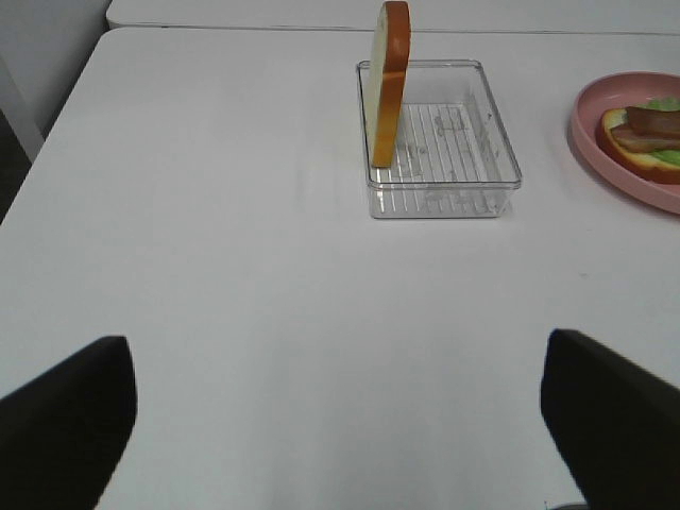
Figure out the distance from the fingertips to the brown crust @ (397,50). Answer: about 37.1 cm
